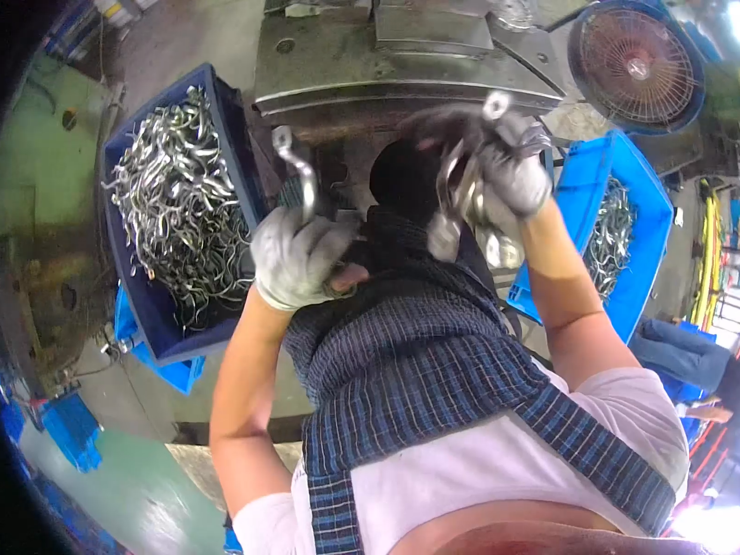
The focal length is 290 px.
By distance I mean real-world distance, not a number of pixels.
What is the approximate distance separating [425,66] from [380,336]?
13.39 inches

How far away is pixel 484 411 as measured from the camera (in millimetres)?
179

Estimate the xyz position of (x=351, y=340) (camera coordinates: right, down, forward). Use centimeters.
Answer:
(-2.5, 8.2, 36.7)

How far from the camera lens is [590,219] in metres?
0.42

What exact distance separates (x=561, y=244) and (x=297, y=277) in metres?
0.25

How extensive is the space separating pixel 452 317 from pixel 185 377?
3.529ft

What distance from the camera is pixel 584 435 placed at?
131mm

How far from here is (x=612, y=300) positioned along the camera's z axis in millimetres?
523

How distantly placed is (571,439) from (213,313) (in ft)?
2.18

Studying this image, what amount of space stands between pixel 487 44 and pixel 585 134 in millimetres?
1260

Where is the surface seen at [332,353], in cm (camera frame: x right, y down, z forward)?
(-5.3, 10.3, 38.0)

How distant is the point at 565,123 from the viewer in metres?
1.00

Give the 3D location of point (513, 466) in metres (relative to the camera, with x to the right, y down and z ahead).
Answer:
(0.089, 0.127, 0.140)

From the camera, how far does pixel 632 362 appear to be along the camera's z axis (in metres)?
0.19

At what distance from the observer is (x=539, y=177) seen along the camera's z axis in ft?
0.65

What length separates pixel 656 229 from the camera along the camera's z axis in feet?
1.48

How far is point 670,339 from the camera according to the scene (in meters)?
0.87

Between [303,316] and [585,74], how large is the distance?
0.97 metres
